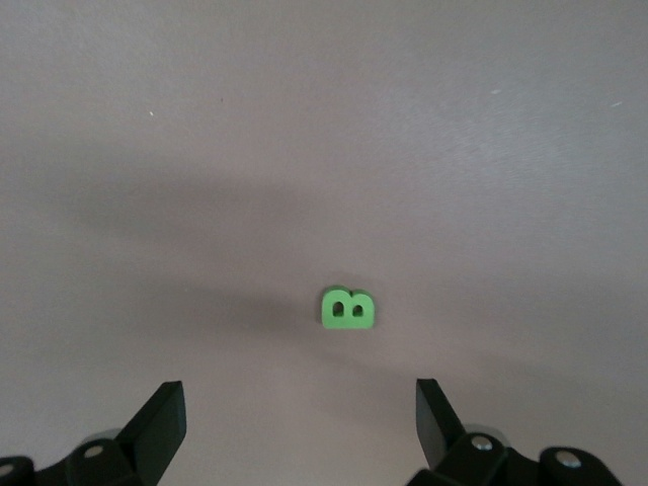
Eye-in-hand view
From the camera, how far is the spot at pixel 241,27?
21.3 centimetres
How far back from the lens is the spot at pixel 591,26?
21.1 centimetres
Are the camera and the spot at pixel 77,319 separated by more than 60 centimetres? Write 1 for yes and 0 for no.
0
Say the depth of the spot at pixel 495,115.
22.1 centimetres
